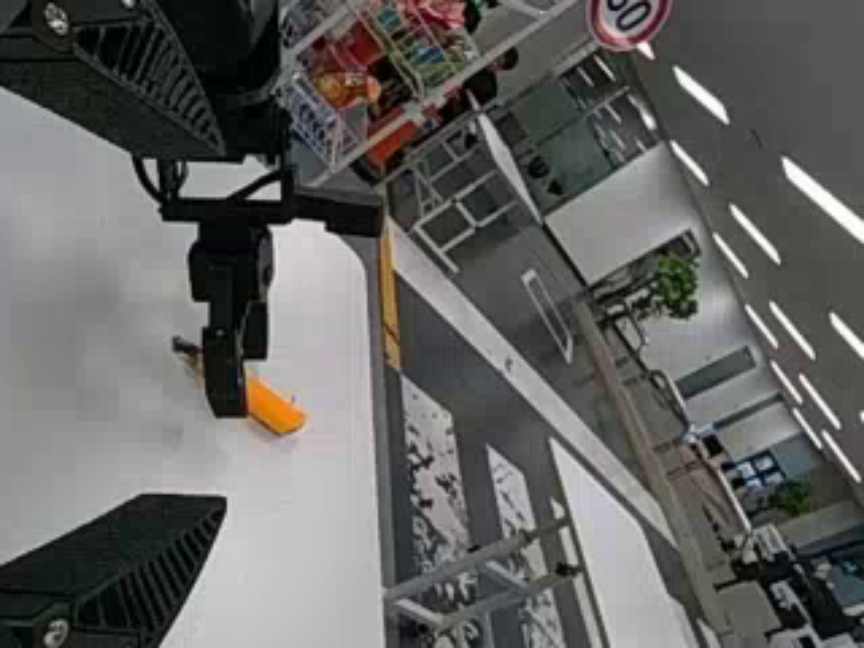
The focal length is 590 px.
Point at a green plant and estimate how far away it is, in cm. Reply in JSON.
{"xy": [668, 301], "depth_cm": 772.9}
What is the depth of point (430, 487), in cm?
233.3
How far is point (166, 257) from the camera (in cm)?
58.1
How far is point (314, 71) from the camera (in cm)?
153.1
